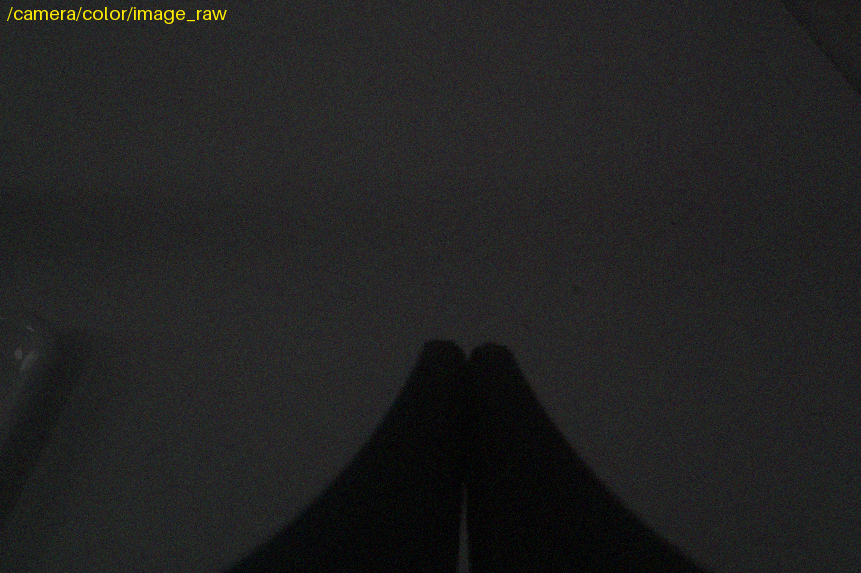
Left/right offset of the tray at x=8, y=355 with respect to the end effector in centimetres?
Left by 18.8cm
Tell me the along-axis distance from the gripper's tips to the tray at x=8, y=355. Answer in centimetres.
18.5cm
